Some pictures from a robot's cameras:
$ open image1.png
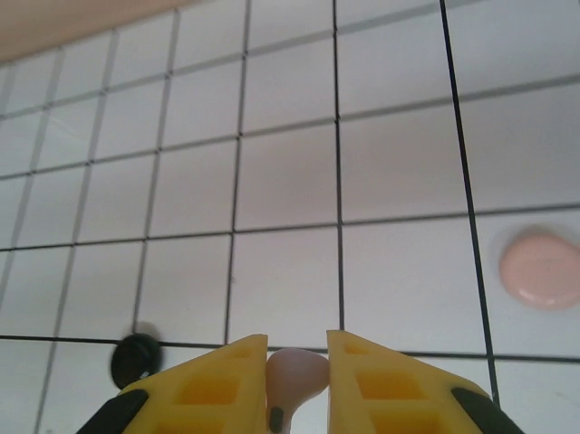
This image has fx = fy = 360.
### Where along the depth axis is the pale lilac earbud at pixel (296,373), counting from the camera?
The pale lilac earbud at pixel (296,373) sits about 9.1 centimeters away.

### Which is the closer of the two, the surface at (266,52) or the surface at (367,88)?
It's the surface at (367,88).

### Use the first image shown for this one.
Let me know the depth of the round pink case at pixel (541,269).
Roughly 22.5 centimeters.

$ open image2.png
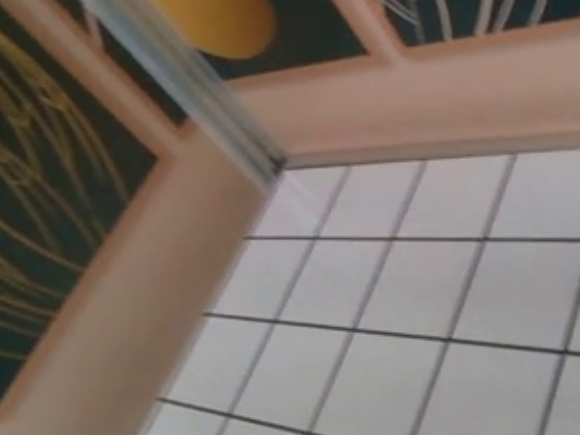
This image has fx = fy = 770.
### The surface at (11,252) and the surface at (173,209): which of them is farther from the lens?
The surface at (173,209) is further away.

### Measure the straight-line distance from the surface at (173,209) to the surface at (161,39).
That's roughly 18.8 centimeters.

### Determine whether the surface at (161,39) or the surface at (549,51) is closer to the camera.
The surface at (549,51) sits closer.

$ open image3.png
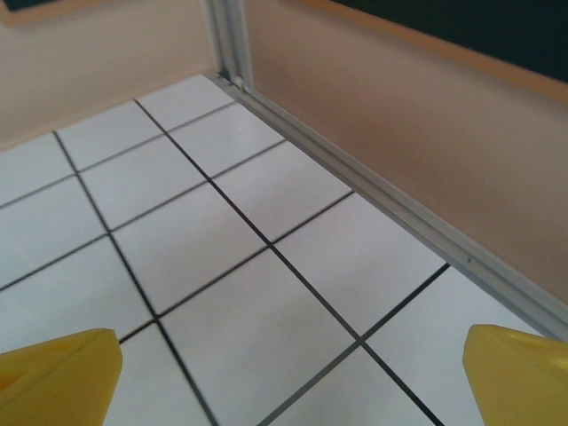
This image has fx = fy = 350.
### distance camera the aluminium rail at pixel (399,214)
Around 30.1 centimeters.

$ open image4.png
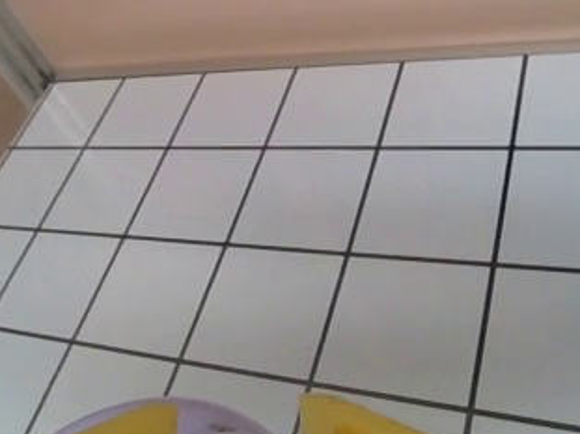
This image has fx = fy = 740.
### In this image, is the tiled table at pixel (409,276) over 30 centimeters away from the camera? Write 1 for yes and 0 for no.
1

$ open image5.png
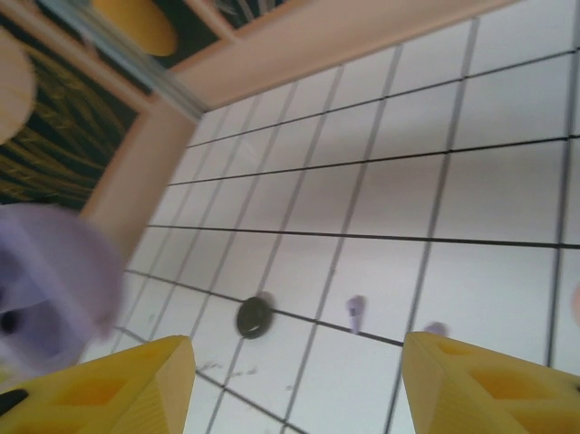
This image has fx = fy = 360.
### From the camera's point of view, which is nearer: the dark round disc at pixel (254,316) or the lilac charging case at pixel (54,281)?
That's the lilac charging case.

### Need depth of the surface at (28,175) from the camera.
Close to 66.6 centimeters.

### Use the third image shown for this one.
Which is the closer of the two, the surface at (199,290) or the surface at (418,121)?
I'd say the surface at (199,290).

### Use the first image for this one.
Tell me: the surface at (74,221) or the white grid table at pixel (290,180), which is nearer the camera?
I'd say the white grid table at pixel (290,180).

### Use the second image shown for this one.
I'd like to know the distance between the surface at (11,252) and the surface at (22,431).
My estimate is 17.3 centimeters.

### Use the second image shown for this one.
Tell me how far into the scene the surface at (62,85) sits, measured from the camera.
Roughly 79.0 centimeters.

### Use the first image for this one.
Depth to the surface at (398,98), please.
Estimated at 31.2 centimeters.

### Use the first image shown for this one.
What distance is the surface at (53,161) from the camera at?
The surface at (53,161) sits about 44.9 centimeters away.

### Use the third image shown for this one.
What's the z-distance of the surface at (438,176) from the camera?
The depth is 31.7 centimeters.

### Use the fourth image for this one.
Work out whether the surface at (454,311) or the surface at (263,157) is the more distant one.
My answer is the surface at (263,157).

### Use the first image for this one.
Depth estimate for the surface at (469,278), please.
It's roughly 25.3 centimeters from the lens.

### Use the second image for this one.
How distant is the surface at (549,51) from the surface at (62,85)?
Just about 47.5 centimeters.

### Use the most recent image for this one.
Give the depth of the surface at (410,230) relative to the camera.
The surface at (410,230) sits about 35.4 centimeters away.

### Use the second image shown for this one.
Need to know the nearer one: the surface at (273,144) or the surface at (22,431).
Pretty sure it's the surface at (22,431).

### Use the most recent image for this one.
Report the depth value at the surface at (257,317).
I'd say 40.9 centimeters.

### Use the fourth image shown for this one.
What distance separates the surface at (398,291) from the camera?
50.2 centimeters, roughly.

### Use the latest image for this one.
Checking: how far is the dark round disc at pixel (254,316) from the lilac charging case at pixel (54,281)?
Best guess: 32.8 centimeters.

